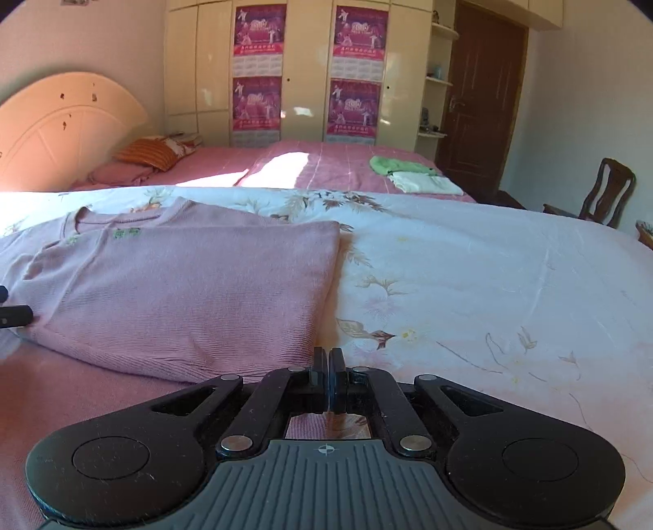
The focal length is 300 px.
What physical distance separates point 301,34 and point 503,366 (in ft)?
8.01

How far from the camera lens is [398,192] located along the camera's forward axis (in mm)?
1110

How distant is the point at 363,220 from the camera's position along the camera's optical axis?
327mm

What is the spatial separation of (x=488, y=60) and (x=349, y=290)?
3193mm

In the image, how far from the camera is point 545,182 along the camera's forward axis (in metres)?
2.22

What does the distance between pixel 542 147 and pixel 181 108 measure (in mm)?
3247

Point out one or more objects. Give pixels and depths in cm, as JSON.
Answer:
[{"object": "floral sheet", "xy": [490, 277], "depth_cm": 25.7}, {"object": "pink sweater", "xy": [184, 285], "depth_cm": 22.2}, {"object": "green cloth", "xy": [398, 165], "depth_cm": 135.4}, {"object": "folded white cloth", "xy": [425, 182], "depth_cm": 119.0}, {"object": "cream wardrobe", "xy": [204, 61], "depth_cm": 175.7}]

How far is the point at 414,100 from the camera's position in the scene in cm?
203.2

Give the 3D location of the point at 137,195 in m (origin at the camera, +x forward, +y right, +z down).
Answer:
(0.368, -0.276, -0.125)

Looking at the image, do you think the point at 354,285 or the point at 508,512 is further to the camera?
the point at 354,285

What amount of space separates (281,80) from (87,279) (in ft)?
7.54

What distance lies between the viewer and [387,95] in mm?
2013

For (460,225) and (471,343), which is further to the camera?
(460,225)

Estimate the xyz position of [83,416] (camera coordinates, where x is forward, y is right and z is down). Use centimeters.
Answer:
(12.3, -14.3, 7.9)

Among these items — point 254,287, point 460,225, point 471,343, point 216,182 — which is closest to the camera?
point 471,343

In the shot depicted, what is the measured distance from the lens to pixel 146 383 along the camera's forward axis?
0.15m

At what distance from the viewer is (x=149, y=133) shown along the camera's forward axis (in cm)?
175.7

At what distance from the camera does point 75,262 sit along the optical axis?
0.24 meters
